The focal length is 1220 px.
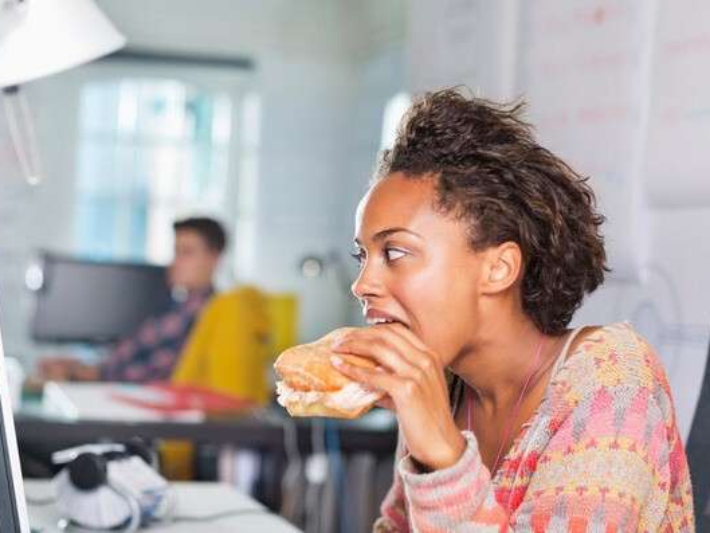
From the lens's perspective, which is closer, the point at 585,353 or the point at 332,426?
the point at 585,353

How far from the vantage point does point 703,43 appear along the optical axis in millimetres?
2542

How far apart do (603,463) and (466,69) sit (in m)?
2.61

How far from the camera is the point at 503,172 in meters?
1.51

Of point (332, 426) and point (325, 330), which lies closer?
point (332, 426)

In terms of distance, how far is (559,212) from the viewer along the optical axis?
153cm

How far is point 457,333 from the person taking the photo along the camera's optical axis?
4.99 ft

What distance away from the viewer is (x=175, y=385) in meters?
4.11

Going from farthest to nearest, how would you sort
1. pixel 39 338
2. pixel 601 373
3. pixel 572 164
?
pixel 39 338, pixel 572 164, pixel 601 373

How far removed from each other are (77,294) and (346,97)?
314 centimetres

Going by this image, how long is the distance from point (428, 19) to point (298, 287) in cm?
351

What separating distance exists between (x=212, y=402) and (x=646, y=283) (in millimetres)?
1497

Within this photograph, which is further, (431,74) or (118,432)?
(431,74)

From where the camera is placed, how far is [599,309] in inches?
120

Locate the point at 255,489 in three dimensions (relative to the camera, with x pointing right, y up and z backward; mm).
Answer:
(-323, -725, -3958)

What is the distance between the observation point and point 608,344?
4.86ft

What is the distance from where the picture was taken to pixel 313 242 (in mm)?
7459

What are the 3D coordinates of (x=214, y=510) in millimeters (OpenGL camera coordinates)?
(-269, -467, -2322)

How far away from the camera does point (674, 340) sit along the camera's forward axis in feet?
8.82

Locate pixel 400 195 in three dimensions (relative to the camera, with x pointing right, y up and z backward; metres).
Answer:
(0.06, 0.09, -1.50)

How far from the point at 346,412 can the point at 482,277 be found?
0.81ft

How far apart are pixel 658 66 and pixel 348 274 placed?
4575mm

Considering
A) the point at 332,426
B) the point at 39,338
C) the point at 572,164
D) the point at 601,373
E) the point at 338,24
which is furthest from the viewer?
the point at 338,24
